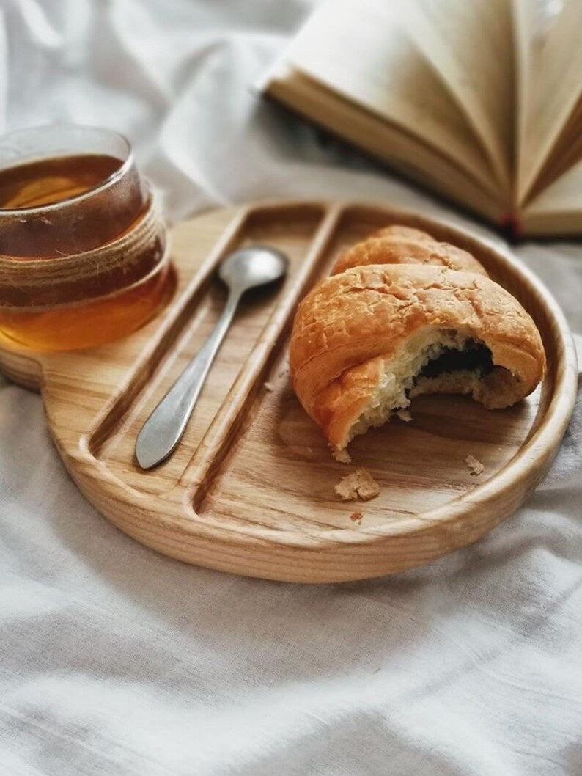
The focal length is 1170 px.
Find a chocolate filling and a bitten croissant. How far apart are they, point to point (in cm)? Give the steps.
Chocolate filling: pixel (460, 360), depth ≈ 52.2 cm
Bitten croissant: pixel (409, 337), depth ≈ 49.9 cm
Offset in the image plane ≈ 2.7 cm
Depth offset = 52.2 − 49.9 = 2.3 cm
Total distance = √(offset in the image plane² + depth offset²) = √(2.7² + 2.3²) = 3.5 cm
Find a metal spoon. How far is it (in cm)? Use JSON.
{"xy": [197, 371], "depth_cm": 54.7}
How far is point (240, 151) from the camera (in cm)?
69.8
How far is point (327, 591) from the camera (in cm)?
47.7
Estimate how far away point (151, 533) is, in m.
0.484
